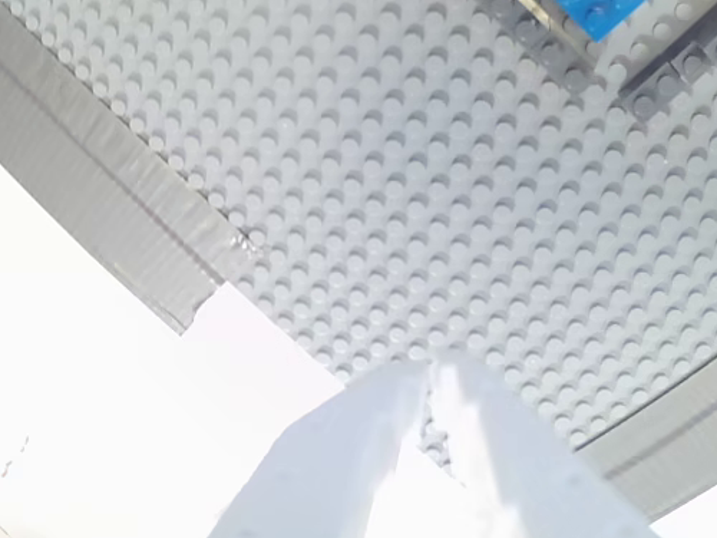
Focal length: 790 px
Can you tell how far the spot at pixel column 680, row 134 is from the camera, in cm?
18.2
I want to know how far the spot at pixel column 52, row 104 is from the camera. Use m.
0.222
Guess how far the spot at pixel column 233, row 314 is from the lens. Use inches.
9.6
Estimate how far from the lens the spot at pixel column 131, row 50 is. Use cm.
20.6
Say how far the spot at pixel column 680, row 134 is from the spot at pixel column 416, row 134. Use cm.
6.9
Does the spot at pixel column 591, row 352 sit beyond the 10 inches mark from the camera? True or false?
False
